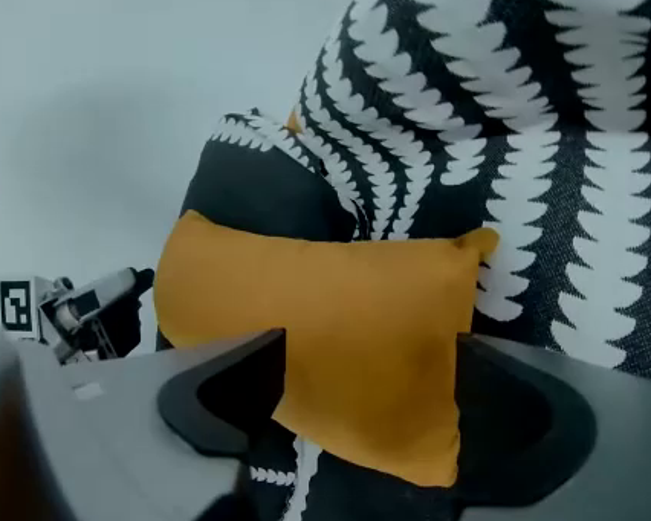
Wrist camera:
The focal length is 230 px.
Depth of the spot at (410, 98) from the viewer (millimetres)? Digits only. 155
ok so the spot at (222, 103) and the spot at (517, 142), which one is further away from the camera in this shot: spot at (222, 103)
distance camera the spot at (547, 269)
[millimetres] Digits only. 111
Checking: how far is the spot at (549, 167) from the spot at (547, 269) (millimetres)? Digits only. 82
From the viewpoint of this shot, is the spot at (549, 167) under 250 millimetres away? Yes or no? Yes.
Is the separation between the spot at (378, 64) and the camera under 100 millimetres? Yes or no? No.
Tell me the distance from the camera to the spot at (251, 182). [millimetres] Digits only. 341
